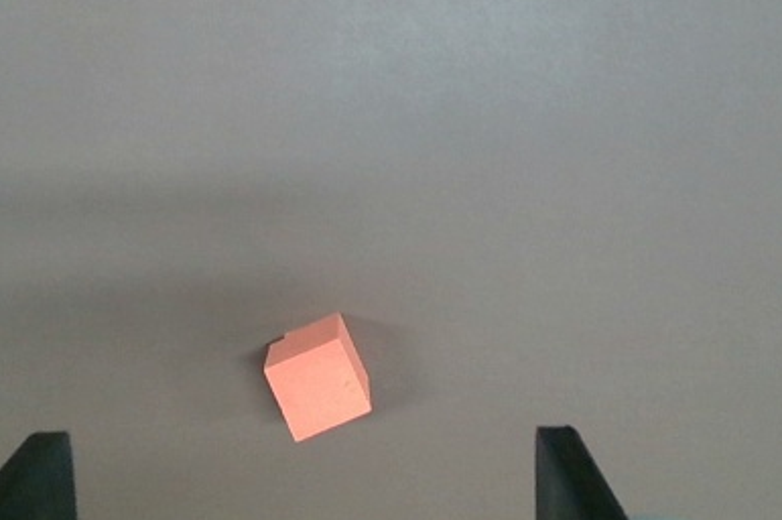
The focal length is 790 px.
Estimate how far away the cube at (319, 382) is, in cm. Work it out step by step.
True span ~ 7.5 cm
Edge pixels: (297, 330), (338, 426)
Span in pixels = sqrt((338 - 297)**2 + (426 - 330)**2) = 104 px
Distance from the camera = focal length * true span / span in pixels = 790 * 7.5 / 104 = 57.0 cm
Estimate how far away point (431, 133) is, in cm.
60.6
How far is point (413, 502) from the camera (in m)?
0.633
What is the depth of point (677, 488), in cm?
63.8
